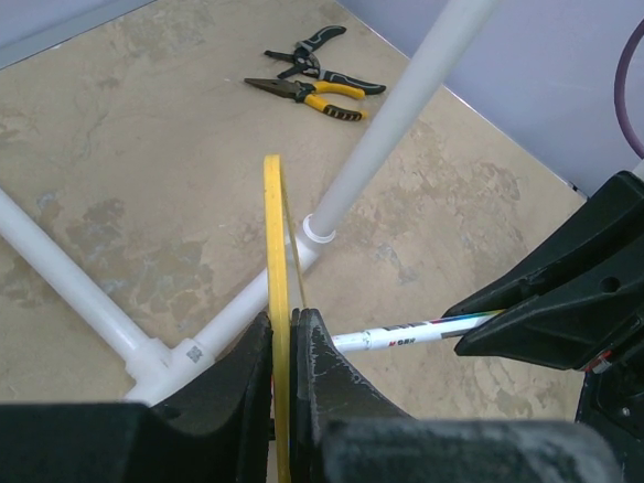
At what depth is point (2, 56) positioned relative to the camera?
48.0cm

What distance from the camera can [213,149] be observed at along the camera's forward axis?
1.689ft

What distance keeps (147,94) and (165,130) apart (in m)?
0.052

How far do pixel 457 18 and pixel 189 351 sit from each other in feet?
0.975

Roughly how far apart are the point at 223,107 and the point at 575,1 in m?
0.495

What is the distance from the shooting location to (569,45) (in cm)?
67.3

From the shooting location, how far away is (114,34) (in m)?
0.539

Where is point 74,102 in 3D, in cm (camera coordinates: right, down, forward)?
(-25.3, -14.2, 47.7)

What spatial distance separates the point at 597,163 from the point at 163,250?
680mm

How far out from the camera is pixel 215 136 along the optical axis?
1.718 ft

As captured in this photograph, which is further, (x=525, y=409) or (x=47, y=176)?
(x=525, y=409)

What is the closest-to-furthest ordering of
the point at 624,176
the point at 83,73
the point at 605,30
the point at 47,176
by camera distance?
the point at 624,176 → the point at 47,176 → the point at 83,73 → the point at 605,30

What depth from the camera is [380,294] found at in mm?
506

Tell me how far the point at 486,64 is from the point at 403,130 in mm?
501

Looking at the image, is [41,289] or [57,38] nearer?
[41,289]

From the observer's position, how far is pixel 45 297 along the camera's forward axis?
37.8 cm

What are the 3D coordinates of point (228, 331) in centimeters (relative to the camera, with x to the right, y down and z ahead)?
(-7.9, 7.6, 39.8)

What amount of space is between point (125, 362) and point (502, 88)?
68.4 centimetres

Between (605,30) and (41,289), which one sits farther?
(605,30)

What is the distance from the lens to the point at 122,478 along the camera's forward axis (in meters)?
0.031

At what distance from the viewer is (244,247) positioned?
0.470m

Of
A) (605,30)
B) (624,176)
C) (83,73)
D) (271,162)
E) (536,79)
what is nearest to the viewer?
(271,162)

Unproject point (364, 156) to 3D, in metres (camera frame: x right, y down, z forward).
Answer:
(0.032, -0.065, 0.360)
